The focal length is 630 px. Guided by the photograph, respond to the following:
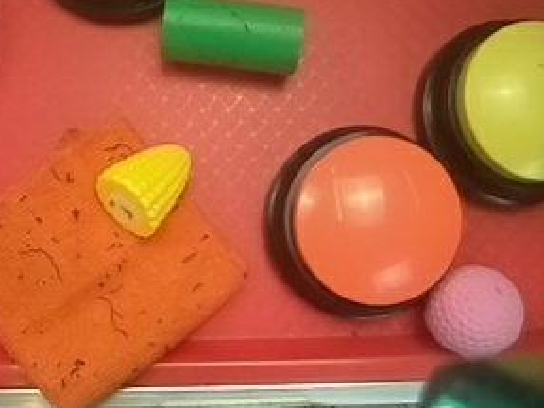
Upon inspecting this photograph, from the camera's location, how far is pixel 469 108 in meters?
0.278

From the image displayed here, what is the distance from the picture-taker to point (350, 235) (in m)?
0.264

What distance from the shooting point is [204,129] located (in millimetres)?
291

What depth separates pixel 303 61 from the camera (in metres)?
0.303

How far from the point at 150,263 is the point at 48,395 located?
70 millimetres

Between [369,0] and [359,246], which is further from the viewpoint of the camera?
[369,0]

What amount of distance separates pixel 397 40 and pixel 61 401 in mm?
227

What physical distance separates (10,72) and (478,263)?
23.8 cm

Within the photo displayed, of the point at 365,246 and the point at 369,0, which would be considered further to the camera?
the point at 369,0

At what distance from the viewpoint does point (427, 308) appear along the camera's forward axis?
0.279 metres

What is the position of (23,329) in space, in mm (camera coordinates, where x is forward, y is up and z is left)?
(249, -53, 104)

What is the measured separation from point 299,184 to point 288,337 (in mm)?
72

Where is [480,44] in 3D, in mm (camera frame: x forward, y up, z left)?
(283, 69, -90)

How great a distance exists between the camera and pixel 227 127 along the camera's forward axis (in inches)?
11.54

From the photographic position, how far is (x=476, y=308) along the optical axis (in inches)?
10.54

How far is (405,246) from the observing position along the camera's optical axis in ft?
0.875

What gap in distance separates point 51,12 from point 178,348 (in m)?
0.168

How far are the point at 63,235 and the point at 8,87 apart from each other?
0.258 feet

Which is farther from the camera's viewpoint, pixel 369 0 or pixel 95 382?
pixel 369 0

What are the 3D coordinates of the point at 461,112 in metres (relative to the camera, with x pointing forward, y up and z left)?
(0.281, 0.039, -0.082)

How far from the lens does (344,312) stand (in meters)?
0.279
